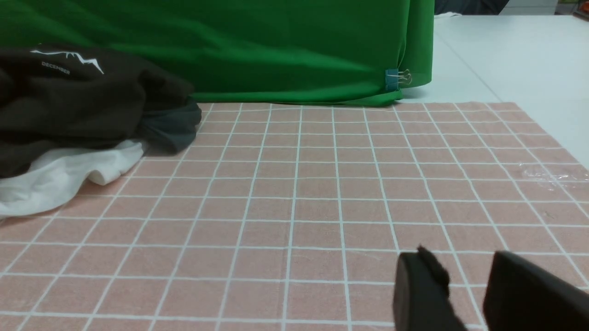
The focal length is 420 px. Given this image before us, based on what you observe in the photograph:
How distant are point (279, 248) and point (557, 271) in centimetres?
23.3

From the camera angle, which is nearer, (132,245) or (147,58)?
(132,245)

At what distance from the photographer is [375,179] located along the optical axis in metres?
0.470

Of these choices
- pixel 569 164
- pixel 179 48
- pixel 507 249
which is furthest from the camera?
pixel 179 48

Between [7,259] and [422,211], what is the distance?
38.5 cm

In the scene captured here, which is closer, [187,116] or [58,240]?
[58,240]

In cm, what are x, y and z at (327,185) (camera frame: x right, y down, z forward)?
(2.7, 1.3, 46.2)

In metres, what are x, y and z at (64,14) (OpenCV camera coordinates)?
(-0.357, -0.238, 0.628)

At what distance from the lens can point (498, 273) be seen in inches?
4.23

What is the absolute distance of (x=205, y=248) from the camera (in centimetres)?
37.7

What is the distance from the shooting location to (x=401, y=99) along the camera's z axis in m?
0.677

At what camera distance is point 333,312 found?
313 mm

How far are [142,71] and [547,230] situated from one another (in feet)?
1.560

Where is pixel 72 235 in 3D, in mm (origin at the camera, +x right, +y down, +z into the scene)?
(-216, 59, 395)

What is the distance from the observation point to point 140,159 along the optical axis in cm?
51.7

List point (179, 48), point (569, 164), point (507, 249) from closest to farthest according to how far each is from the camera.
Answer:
point (507, 249) < point (569, 164) < point (179, 48)

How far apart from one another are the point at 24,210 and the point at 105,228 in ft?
0.294

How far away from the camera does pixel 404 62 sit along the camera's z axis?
0.651 m

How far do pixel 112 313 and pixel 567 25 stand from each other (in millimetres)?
1245

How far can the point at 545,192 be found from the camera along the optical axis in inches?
17.45

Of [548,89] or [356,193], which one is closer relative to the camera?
[356,193]

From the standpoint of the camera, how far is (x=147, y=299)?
1.071 ft

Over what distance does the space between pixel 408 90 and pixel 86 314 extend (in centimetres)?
57.9
